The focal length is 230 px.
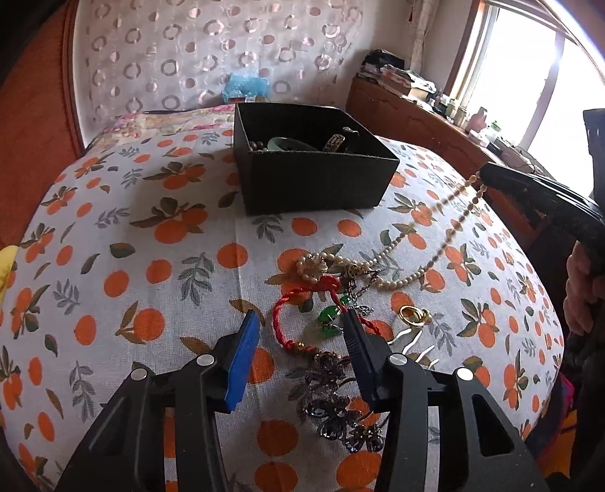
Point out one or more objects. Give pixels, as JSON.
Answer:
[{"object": "pearl necklace", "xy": [450, 236]}, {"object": "red cord bracelet", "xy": [299, 322]}]

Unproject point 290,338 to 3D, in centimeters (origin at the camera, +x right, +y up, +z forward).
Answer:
(-0.7, -4.6, 12.7)

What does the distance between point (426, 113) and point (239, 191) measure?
5.207 ft

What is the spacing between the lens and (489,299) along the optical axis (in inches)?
6.99

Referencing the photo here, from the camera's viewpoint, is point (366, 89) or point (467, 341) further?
point (366, 89)

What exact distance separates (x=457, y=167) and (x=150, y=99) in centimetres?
228.1

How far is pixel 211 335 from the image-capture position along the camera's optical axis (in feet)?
0.39

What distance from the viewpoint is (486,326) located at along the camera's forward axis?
15.7 cm

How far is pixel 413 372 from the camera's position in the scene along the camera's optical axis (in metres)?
0.06

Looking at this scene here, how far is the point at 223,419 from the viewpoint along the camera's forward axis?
9.2cm

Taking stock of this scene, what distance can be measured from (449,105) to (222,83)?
5.925 feet

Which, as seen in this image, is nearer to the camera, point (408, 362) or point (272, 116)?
point (408, 362)

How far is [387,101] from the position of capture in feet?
4.73

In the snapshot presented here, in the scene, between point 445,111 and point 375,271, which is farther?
point 445,111

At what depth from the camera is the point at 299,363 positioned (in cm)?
11.9

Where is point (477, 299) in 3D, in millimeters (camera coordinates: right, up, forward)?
(167, -40, 174)

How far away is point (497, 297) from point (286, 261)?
0.741 ft

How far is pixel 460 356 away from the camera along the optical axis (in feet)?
0.45
